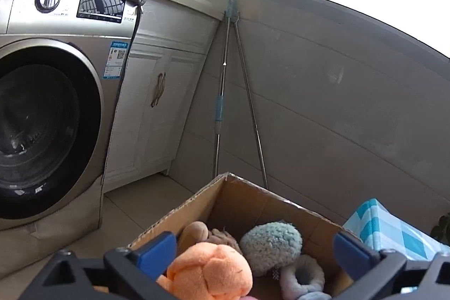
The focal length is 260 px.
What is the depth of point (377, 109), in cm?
88.3
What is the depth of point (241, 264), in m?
0.224
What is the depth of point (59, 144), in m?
0.572
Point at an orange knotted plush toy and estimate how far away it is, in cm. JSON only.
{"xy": [208, 274], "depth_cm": 21.0}
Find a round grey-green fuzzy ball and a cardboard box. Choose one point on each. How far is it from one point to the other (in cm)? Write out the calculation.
Round grey-green fuzzy ball: at (273, 244), depth ≈ 29.5 cm
Cardboard box: at (232, 205), depth ≈ 35.4 cm
Gap in the image plane ≈ 6.5 cm
Depth gap = 35.4 − 29.5 = 5.9 cm
Straight-line distance = √(gap in the image plane² + depth gap²) = √(6.5² + 5.9²) = 8.8 cm
